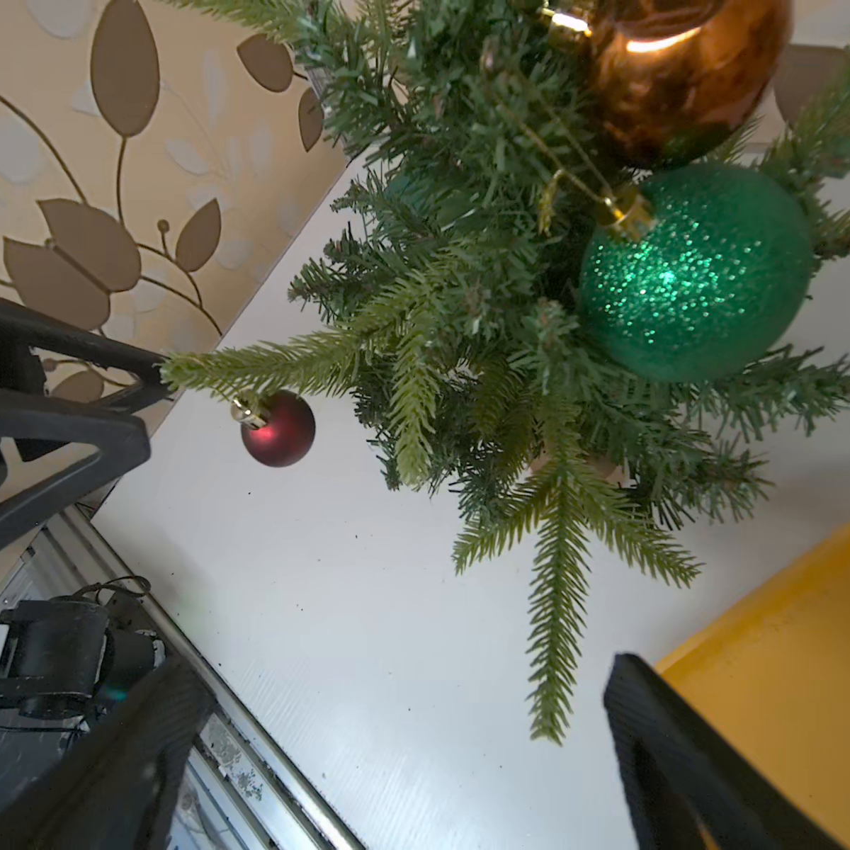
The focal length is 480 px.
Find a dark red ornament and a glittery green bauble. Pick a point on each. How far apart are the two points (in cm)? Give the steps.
Dark red ornament: pixel (276, 452), depth ≈ 16.7 cm
Glittery green bauble: pixel (692, 299), depth ≈ 12.2 cm
Gap across the image ≈ 12.4 cm
Depth gap = 16.7 − 12.2 = 4.5 cm
Total distance = √(gap across the image² + depth gap²) = √(12.4² + 4.5²) = 13.2 cm
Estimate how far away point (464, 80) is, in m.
0.126
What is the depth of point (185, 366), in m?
0.155
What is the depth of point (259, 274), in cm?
81.0
